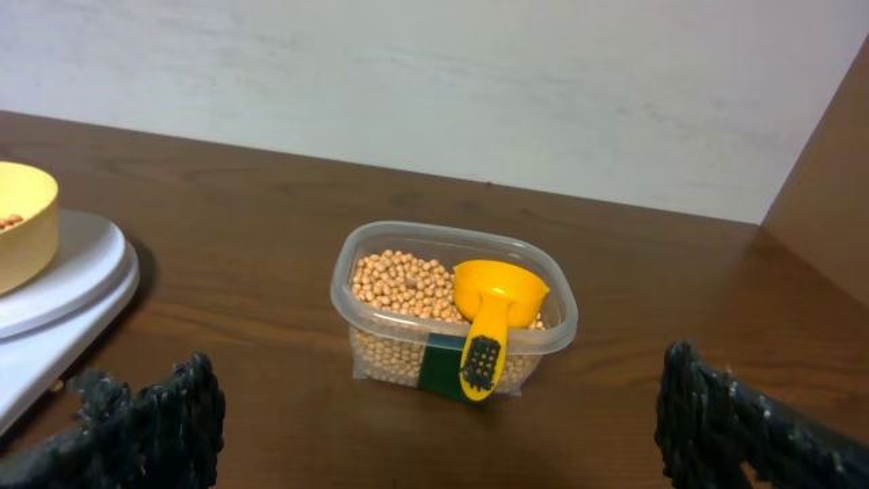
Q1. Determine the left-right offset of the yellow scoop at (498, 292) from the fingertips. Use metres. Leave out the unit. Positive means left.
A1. -0.045

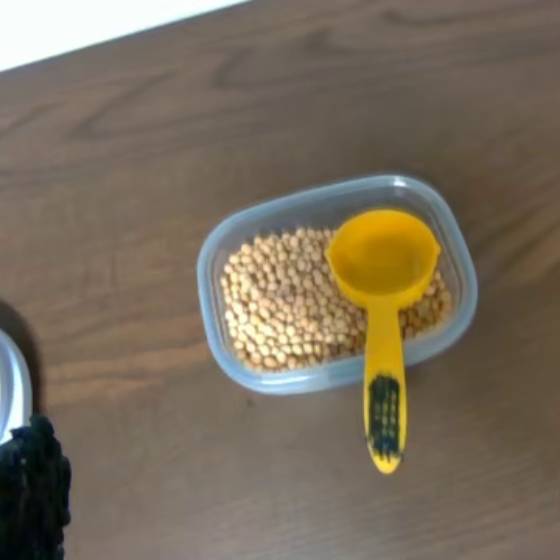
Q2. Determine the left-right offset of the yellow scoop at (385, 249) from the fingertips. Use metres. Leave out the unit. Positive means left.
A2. -0.051

